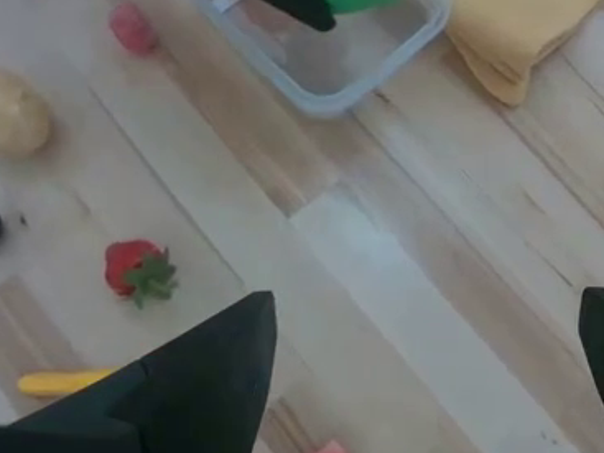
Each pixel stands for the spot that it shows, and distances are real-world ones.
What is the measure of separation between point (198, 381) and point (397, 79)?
32.2cm

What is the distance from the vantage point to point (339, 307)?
0.318 meters

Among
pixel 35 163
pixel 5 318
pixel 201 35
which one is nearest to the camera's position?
pixel 5 318

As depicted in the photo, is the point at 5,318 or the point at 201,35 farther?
the point at 201,35

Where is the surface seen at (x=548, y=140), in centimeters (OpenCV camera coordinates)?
(16.8, -5.8, 34.4)

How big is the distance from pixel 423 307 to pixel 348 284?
0.048 m

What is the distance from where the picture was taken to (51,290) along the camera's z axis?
0.329 m

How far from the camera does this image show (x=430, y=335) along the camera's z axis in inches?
12.24

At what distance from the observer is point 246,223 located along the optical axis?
33.6cm

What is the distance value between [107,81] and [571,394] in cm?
35.1

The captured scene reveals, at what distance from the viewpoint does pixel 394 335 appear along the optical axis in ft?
1.024

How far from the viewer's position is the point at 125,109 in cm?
36.2

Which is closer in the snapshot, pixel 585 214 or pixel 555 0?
pixel 585 214

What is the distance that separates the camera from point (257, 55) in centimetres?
31.1

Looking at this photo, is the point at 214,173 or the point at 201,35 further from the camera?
the point at 201,35

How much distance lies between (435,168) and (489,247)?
0.204ft

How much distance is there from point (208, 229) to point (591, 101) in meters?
0.276

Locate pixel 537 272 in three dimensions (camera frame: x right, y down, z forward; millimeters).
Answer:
(148, 29, 319)

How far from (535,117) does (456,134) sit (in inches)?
2.31

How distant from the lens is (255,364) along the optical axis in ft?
0.310

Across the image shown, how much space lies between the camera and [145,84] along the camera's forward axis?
366 millimetres

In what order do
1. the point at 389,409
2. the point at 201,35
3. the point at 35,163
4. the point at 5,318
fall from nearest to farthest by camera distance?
the point at 389,409 → the point at 5,318 → the point at 35,163 → the point at 201,35

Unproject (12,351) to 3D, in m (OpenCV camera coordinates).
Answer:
(-0.158, 0.069, 0.320)
